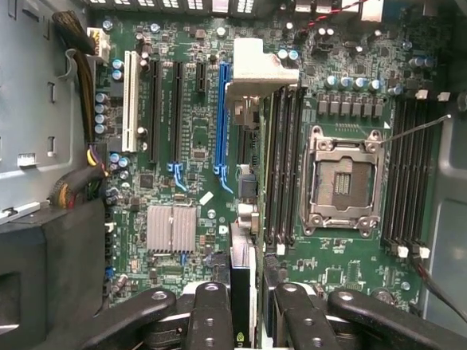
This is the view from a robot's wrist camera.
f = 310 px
Is the distance from the camera to point (11, 270) smaller than the distance from the camera to the open processor socket at (342, 182)? Return a boolean. True
Can you measure the open processor socket at (342, 182) to point (395, 89) (cm)? About 10 cm
Which of point (305, 338) and point (395, 89) is at the front, depth-wise? Point (305, 338)
